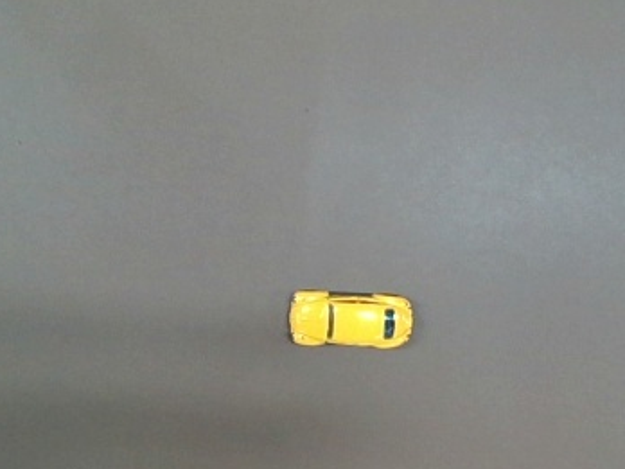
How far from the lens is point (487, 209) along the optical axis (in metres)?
0.600

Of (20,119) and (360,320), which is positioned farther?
(20,119)

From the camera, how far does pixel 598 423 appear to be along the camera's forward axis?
1.925 feet

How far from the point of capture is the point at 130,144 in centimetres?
63.4

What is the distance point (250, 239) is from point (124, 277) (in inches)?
4.51

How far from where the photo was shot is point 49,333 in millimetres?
640

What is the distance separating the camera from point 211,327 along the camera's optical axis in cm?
62.5

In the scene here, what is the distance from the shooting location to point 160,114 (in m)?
0.631

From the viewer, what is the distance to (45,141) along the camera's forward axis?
2.104ft

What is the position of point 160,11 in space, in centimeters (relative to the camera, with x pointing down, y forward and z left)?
(-18.5, 63.1, 12.4)

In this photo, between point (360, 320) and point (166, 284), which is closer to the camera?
point (360, 320)

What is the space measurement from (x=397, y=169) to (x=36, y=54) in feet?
1.049

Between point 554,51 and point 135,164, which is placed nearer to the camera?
point 554,51

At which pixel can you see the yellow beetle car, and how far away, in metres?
(351, 320), 0.576 metres

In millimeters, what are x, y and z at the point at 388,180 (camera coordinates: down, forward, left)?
(-46, 610, -67)

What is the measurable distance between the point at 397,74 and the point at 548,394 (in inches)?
12.25

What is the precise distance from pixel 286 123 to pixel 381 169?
0.297 ft

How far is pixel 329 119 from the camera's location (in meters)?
0.615
